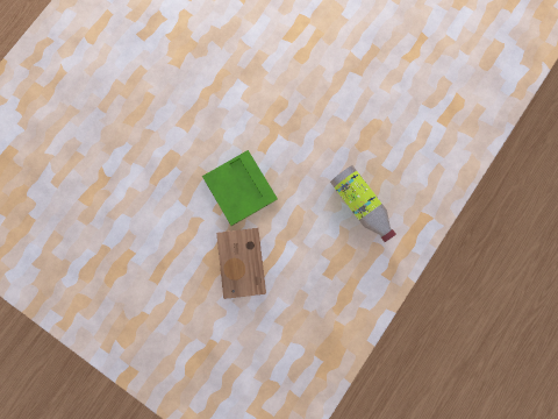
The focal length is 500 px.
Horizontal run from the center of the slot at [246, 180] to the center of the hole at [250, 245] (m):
0.142
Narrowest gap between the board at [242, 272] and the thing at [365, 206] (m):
0.181
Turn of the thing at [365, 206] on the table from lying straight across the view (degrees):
54
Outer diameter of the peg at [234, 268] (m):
0.045
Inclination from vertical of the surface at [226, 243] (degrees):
90
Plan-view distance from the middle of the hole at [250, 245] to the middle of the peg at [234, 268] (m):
0.059
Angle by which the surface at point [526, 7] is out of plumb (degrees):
90
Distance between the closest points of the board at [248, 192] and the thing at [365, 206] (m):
0.117
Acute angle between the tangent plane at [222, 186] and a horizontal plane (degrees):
0
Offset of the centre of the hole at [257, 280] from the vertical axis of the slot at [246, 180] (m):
0.216
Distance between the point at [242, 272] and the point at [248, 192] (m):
0.177
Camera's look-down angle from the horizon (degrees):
80
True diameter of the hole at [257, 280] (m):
0.018
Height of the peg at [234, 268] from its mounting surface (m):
0.019
